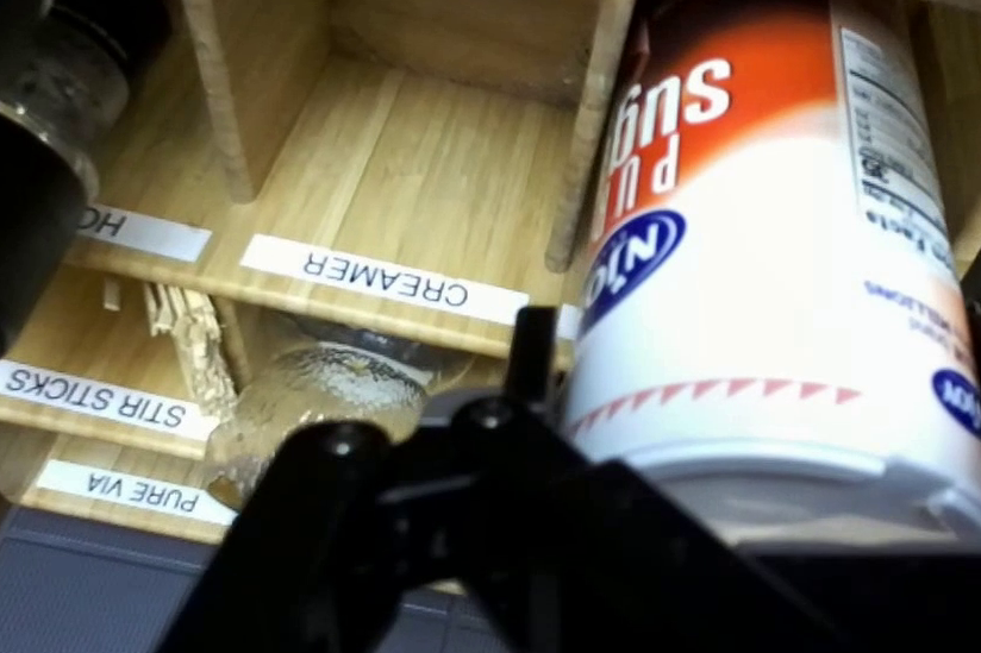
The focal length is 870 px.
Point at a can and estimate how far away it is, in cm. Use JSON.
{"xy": [770, 284], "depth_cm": 14.1}
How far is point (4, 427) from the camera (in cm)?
32.5
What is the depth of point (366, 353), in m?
0.265
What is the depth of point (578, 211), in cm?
25.0
